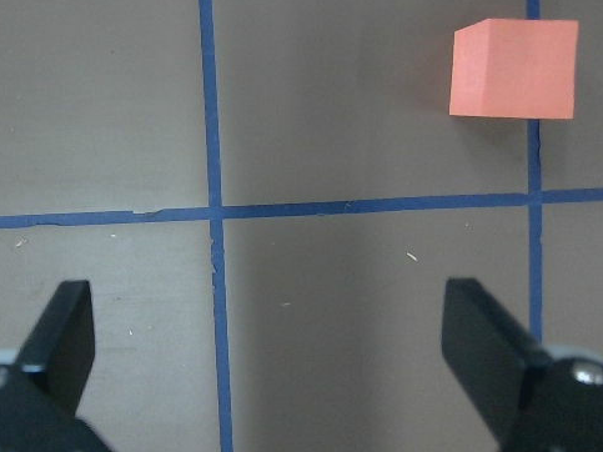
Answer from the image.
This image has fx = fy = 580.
- the orange block distance (gripper tips): 29.2 cm.
